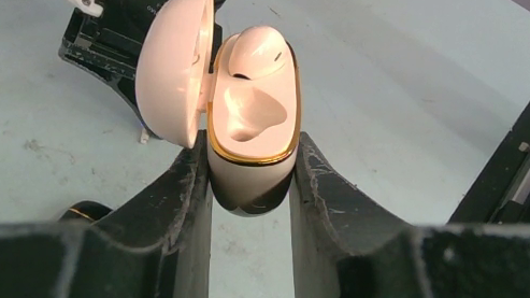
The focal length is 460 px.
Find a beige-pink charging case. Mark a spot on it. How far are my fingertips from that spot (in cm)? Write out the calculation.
Where the fingertips would meet: pixel (256, 141), depth ≈ 14.9 cm
Beige-pink charging case: pixel (253, 107), depth ≈ 11.6 cm
Ahead = object depth − fingertip depth = 11.6 − 14.9 = -3.3 cm
Right of the fingertips ≈ 0.0 cm
Down from the fingertips ≈ -1.2 cm
Distance = √(ahead² + right² + down²) = √((-3.3)² + 0.0² + (-1.2)²) = 3.5 cm
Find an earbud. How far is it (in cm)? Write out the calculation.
Pixel: (259, 53)
Edge pixels: (231, 52), (288, 52)
Size in the image = 288 − 231 = 57 px
True size ≈ 1.6 cm
Distance from the camera = focal length × true size / size in the image = 460 × 1.6 / 57 = 12.9 cm
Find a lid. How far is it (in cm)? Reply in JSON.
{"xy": [174, 58], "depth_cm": 10.2}
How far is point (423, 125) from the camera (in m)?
0.454
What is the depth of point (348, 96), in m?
0.456
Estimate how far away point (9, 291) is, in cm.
3.2
